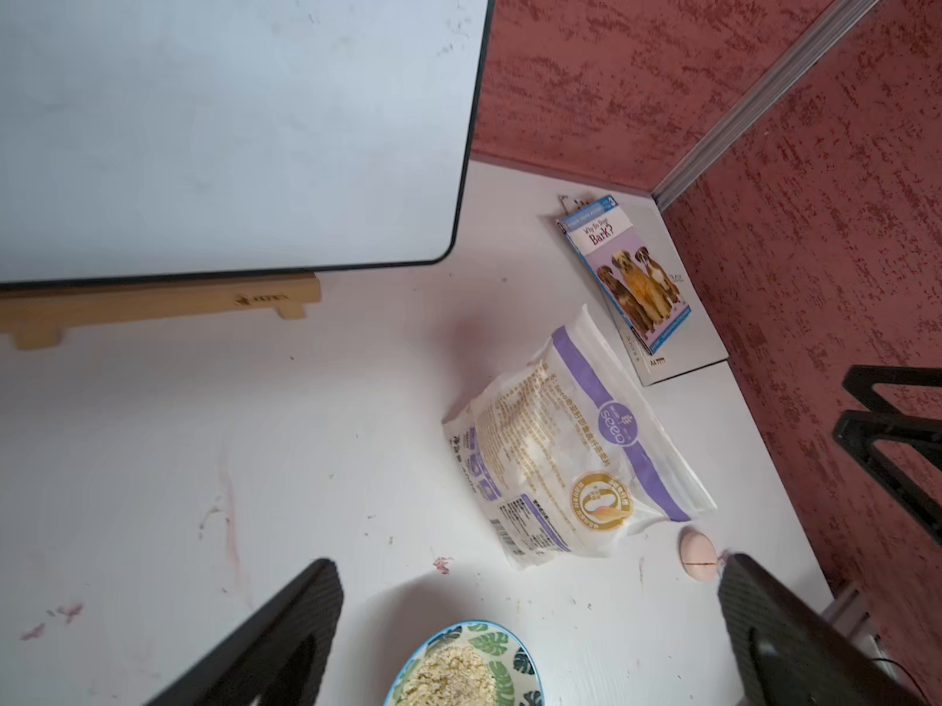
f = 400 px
How far off are the gripper fingertips from the bowl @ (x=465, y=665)?
I estimate 27.7 cm.
I want to know how far the bag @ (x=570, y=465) is from the camera.
28.7 cm or so.
Side offset from my fingertips to the bag?
Just about 2.9 cm to the right.
